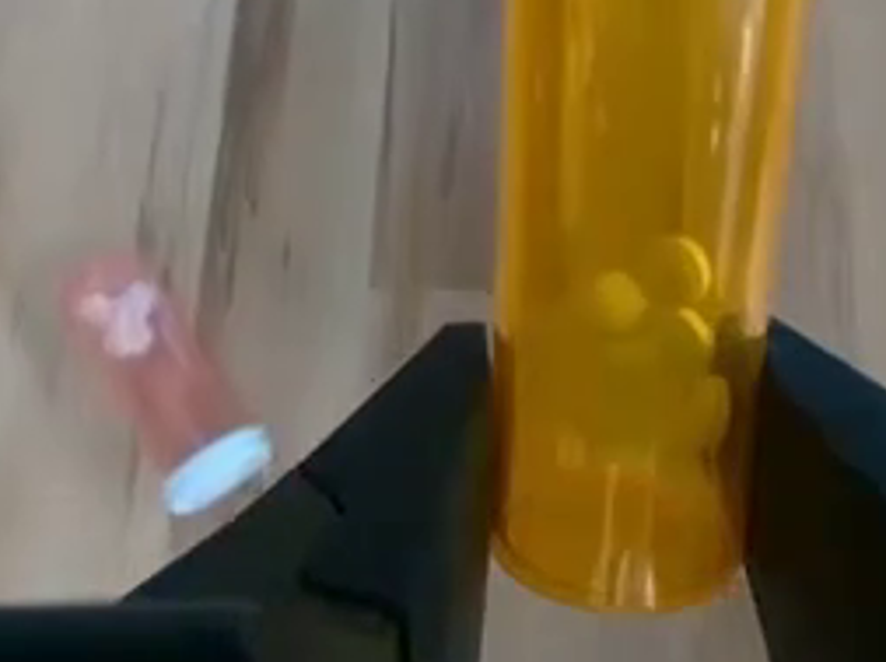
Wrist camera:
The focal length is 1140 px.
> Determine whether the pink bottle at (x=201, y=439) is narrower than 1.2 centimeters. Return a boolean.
False
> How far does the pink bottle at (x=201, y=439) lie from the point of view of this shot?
Somewhere near 284 millimeters.
